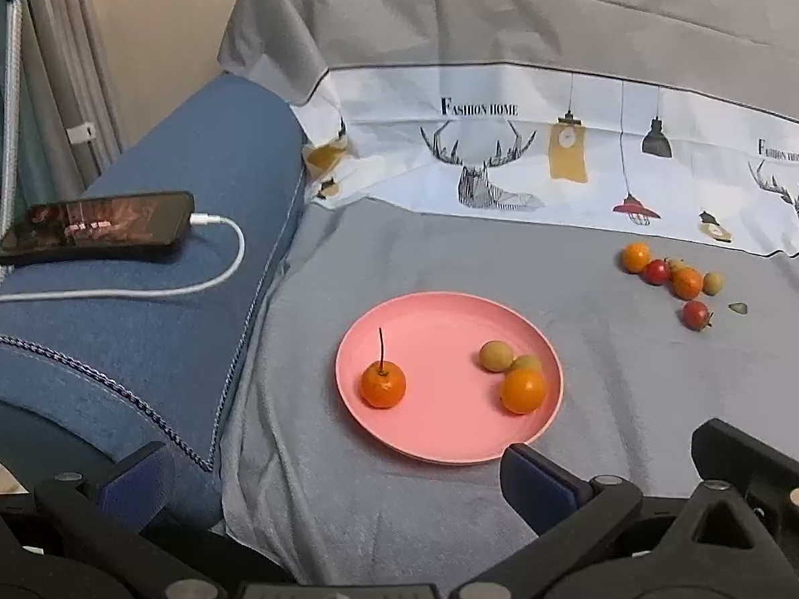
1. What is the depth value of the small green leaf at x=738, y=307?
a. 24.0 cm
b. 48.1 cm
b
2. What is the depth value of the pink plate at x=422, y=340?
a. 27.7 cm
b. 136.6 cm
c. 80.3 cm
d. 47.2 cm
d
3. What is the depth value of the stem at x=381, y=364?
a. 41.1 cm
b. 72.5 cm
a
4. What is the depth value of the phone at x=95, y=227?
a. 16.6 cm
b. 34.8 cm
b
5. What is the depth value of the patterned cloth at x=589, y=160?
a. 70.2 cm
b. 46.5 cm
a
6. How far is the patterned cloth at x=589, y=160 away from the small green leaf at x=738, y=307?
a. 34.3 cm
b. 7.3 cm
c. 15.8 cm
a
